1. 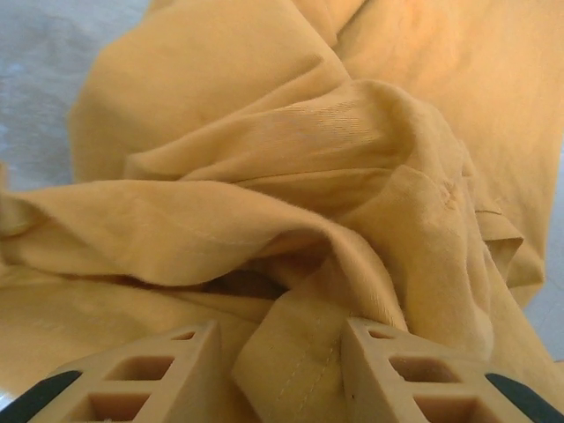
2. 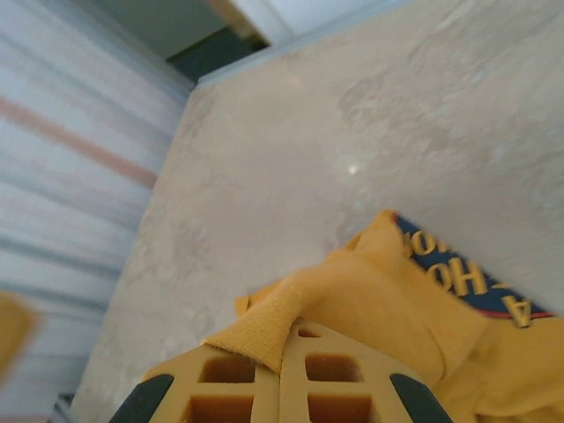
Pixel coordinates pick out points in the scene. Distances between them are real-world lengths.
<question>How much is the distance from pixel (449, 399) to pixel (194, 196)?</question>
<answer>It comes to 51.0 centimetres.</answer>
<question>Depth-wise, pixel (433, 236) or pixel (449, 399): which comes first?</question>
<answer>Pixel (449, 399) is nearer.</answer>
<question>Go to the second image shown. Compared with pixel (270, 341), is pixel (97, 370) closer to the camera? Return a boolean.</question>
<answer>False</answer>
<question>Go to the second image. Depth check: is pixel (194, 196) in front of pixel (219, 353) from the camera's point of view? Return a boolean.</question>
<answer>False</answer>
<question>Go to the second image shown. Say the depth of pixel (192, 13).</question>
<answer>It's 271.3 centimetres away.</answer>
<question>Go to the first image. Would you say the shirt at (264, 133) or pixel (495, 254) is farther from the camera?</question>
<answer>Pixel (495, 254) is the farther one.</answer>
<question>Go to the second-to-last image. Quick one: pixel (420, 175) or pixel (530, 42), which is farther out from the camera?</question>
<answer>It's pixel (530, 42).</answer>
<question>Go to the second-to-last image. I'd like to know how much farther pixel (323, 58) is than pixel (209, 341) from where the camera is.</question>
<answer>Just about 3.9 centimetres.</answer>
